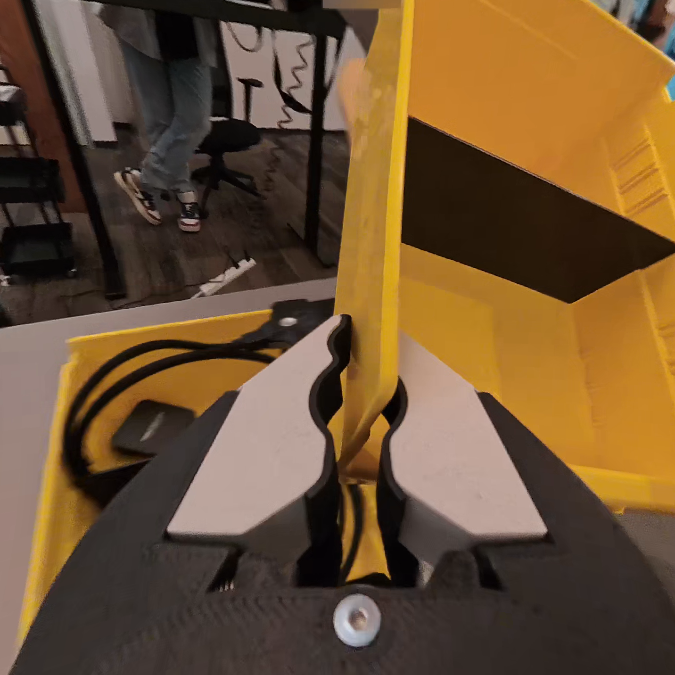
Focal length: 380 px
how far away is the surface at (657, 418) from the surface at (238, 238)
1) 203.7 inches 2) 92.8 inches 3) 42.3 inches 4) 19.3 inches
2)

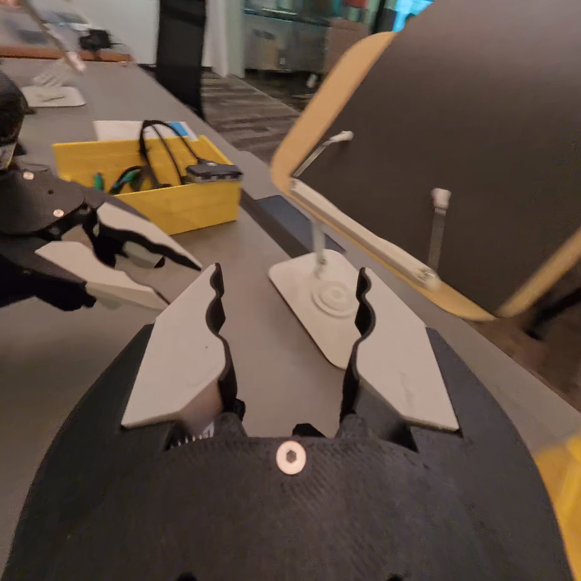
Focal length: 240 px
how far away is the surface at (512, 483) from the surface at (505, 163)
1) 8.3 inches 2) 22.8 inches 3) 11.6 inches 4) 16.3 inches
3)

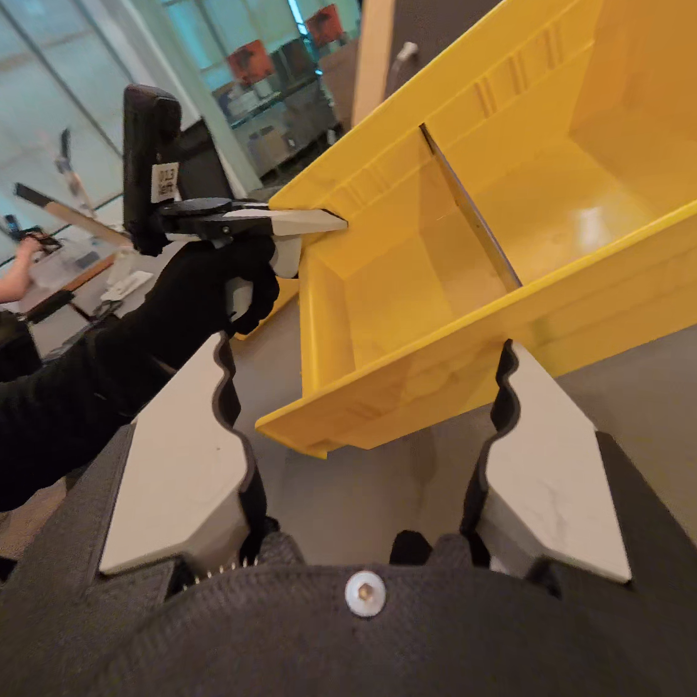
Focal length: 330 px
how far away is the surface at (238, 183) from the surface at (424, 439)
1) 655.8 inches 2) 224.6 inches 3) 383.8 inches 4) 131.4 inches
2)

